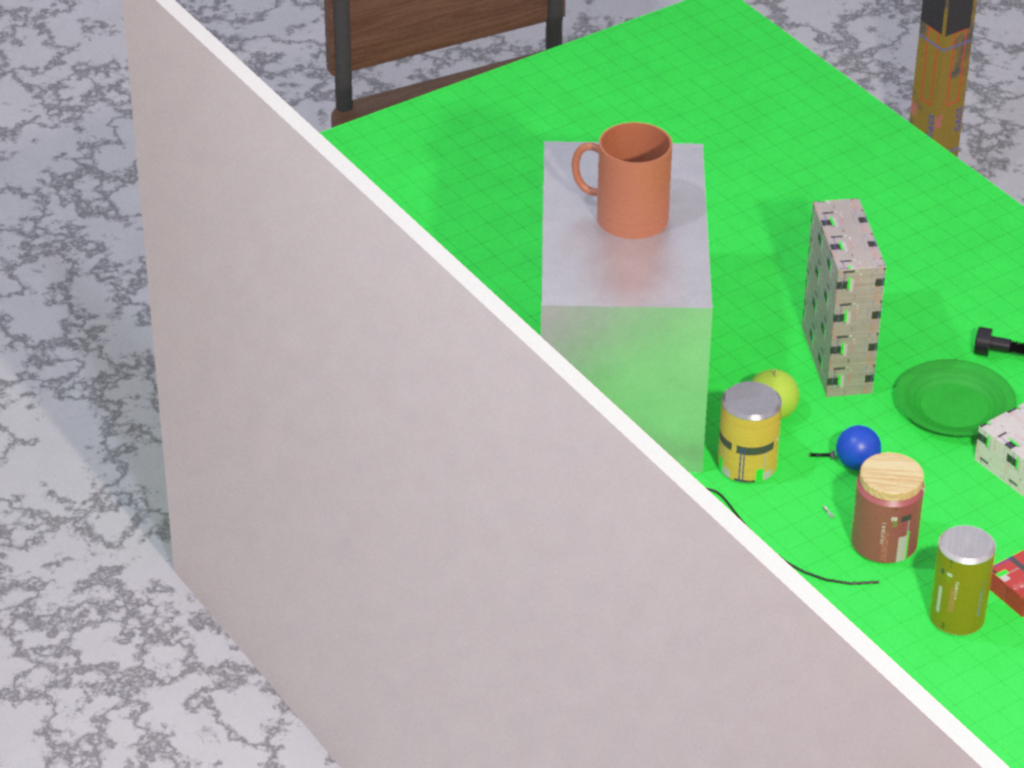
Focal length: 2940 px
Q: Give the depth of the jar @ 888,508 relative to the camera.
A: Approximately 3.48m
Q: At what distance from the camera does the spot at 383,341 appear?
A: Approximately 3.60m
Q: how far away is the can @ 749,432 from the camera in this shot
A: Approximately 3.59m
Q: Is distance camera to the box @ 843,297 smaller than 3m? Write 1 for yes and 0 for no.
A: 0
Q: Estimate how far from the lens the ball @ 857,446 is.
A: Approximately 3.63m
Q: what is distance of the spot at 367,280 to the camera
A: Approximately 3.58m
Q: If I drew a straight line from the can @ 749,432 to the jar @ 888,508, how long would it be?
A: Approximately 0.21m
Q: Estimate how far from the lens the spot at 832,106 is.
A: Approximately 4.30m
